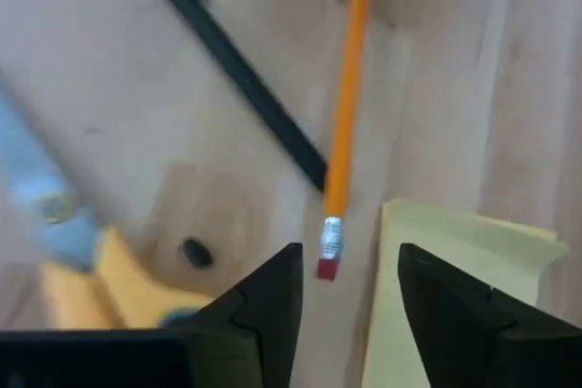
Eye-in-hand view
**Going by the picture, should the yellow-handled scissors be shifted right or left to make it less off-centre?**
right

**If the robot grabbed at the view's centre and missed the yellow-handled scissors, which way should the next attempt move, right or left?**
left

